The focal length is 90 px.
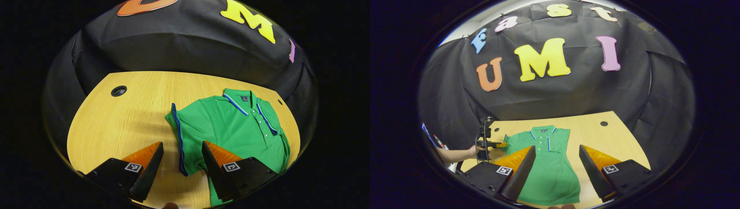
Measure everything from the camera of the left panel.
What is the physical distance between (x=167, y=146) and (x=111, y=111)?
0.505 ft

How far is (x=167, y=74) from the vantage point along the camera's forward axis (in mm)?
306

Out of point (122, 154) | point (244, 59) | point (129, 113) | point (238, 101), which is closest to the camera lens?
point (122, 154)

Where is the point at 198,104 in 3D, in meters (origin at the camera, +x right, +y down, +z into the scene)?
(0.032, -0.006, 0.212)

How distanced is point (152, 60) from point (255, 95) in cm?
44.6

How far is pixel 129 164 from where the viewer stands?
0.061 meters

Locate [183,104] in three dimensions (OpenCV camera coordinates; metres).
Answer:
(0.001, -0.005, 0.211)

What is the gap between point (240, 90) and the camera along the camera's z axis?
0.937ft

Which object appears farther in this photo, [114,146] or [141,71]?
[141,71]

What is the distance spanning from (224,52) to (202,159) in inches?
14.96

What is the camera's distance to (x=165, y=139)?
0.147m

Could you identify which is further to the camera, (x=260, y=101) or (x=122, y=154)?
(x=260, y=101)

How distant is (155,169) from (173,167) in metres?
0.040

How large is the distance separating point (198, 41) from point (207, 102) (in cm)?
24.0

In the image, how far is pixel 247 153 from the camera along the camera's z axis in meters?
0.130

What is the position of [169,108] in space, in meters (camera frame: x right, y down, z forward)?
(-0.032, 0.005, 0.197)

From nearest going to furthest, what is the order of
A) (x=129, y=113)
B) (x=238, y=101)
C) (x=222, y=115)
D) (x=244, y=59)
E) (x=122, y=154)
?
(x=122, y=154) < (x=129, y=113) < (x=222, y=115) < (x=238, y=101) < (x=244, y=59)

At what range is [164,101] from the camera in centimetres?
21.0

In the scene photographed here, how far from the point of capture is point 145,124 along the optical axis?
0.160 m

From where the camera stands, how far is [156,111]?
0.185 metres

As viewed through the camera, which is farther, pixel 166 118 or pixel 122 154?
pixel 166 118

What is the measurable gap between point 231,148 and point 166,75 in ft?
1.003

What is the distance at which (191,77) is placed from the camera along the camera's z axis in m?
0.311
